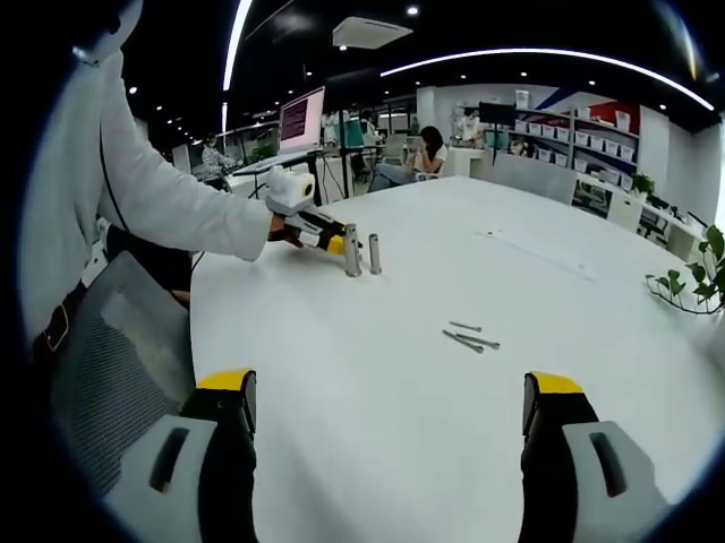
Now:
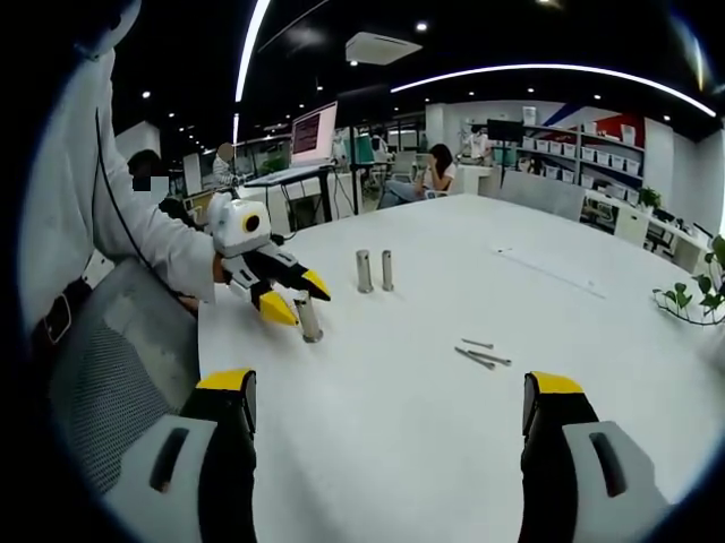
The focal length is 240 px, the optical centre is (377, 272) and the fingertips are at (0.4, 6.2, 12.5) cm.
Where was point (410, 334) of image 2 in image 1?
[398, 317]
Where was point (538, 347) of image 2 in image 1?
[528, 331]
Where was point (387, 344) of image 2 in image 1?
[375, 328]
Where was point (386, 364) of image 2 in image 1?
[375, 349]
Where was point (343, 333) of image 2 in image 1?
[333, 318]
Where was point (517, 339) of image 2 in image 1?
[506, 323]
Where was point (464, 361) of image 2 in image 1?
[453, 345]
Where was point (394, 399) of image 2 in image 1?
[383, 385]
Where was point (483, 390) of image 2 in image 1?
[473, 377]
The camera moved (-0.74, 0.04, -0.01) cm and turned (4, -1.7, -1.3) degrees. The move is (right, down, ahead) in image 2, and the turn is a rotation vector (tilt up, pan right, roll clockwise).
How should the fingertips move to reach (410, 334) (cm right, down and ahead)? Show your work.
Match in image 1: (398, 317)
Lens distortion: small
Without the rotation = (398, 317) rotated by (-4, 1.7, 1.3) degrees = (404, 335)
Parallax in x = 404 - 410 = -6 px, too small to triangulate
Depth by eye ≈ 28.3 cm
Right of the camera ≈ 4.0 cm
Down from the camera ≈ 7.6 cm
Offset = (right, down, depth) - fingertips = (4.0, 7.6, 28.3) - (0.4, 6.2, 12.5) = (3.6, 1.4, 15.8) cm
Would the fingertips close on that exact spot? no
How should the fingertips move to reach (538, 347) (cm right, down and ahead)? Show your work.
Match in image 1: (528, 331)
Lens distortion: too large to triangulate
Depth by eye ≈ 23.3 cm
Right of the camera ≈ 19.6 cm
Down from the camera ≈ 9.2 cm
Offset = (right, down, depth) - fingertips = (19.6, 9.2, 23.3) - (0.4, 6.2, 12.5) = (19.2, 3.0, 10.8) cm
Would the fingertips close on that exact spot? no
